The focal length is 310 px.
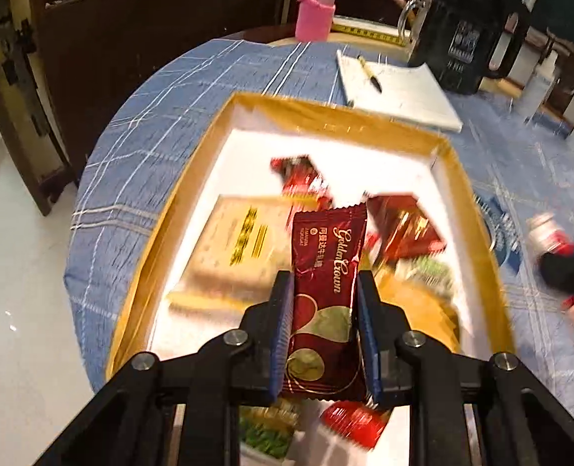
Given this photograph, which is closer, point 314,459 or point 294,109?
point 314,459

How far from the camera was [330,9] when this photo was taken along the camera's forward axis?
20.21 inches

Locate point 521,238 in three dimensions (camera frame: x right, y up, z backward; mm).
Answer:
(248, -12, -259)

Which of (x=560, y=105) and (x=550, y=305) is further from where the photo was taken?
(x=560, y=105)

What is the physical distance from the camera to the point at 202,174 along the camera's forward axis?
23.5cm

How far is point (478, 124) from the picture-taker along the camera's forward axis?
40.2 centimetres

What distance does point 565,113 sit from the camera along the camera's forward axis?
951 millimetres

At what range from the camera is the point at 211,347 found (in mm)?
79

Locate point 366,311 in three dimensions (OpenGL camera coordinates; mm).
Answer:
(25, -26, -94)

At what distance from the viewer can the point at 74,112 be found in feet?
2.989

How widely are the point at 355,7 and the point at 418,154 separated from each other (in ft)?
5.173

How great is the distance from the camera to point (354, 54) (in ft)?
1.610

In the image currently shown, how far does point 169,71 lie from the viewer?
438 mm

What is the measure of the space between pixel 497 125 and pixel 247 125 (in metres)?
0.428

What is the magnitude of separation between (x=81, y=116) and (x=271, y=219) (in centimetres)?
118.0

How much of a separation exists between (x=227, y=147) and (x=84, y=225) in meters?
0.157

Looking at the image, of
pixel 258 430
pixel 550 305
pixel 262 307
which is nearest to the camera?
pixel 262 307

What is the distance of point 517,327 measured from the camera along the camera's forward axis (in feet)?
0.643

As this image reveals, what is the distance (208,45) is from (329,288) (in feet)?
1.969

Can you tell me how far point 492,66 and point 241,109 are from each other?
0.529 metres

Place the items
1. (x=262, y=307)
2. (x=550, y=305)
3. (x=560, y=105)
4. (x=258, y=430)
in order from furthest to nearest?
1. (x=560, y=105)
2. (x=550, y=305)
3. (x=258, y=430)
4. (x=262, y=307)

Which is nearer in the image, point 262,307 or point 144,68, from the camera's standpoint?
point 262,307

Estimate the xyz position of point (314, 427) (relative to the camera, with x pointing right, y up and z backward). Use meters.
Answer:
(0.012, -0.111, -0.149)
